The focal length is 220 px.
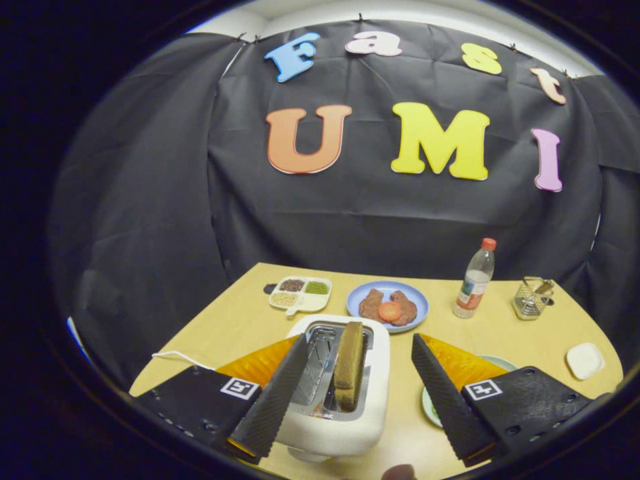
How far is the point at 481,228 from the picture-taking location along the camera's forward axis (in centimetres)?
62.9

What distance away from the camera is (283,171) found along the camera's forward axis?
0.758 meters

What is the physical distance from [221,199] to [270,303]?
1.827ft

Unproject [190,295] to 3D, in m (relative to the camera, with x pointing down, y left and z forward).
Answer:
(0.250, 0.553, 0.738)

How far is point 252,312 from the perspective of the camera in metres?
0.517

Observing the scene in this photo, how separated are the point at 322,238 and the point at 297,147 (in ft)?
1.332

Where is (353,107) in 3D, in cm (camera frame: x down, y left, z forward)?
(-55.5, -8.8, 63.4)

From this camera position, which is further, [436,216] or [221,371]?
[436,216]

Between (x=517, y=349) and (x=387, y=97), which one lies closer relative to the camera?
(x=517, y=349)

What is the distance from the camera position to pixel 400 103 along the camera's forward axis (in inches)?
22.70

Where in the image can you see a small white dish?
(584, 361)

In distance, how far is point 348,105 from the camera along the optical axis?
636 millimetres

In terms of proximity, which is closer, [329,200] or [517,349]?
[517,349]

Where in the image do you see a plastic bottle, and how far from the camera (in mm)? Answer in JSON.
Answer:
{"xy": [476, 280], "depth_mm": 380}

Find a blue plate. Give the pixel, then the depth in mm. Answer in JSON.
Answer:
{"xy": [359, 297], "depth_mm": 545}

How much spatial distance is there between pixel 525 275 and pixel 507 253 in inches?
7.77

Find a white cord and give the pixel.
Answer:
[180,357]

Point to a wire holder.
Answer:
(533, 297)

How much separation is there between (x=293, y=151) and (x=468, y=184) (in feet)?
2.149

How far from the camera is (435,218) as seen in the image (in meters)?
0.674

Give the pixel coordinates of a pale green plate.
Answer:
[499, 363]

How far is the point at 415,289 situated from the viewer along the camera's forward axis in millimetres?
535

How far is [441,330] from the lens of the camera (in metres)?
0.399
